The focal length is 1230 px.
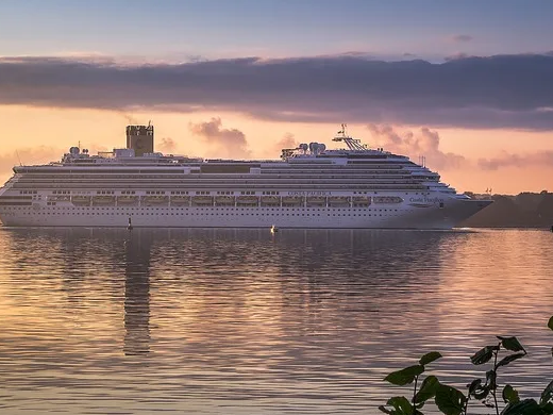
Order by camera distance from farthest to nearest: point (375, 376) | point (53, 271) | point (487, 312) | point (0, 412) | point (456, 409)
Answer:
point (53, 271) > point (487, 312) > point (375, 376) > point (0, 412) > point (456, 409)

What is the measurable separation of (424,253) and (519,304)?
4010 centimetres

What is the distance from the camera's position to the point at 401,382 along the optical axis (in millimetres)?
8004

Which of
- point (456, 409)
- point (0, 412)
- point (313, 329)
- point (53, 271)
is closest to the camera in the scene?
point (456, 409)

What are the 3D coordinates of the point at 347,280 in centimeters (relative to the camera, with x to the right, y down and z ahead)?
(259, 266, 4493)

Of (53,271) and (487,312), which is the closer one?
(487,312)

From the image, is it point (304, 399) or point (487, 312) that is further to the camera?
point (487, 312)

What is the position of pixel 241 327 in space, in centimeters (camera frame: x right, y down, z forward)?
(-75, 258, 2654)

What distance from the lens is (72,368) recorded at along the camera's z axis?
19580mm

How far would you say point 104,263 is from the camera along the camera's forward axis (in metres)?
58.5

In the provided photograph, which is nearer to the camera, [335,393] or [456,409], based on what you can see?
[456,409]

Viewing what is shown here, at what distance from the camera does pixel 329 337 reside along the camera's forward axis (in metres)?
24.6

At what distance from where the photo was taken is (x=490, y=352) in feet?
26.8

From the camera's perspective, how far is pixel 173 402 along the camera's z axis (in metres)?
16.2

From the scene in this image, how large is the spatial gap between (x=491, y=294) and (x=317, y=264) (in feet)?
66.5

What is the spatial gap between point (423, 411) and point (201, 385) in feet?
11.5

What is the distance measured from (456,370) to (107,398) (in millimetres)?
5908

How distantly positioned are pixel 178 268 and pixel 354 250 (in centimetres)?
2753

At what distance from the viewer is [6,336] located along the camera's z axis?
80.0 ft

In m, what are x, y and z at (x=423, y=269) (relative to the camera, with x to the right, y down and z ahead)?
(6.45, 2.72, 53.72)

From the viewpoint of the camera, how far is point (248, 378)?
1855cm

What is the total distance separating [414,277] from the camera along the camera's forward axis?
4752 cm

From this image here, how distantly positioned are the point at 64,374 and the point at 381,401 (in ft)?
17.4
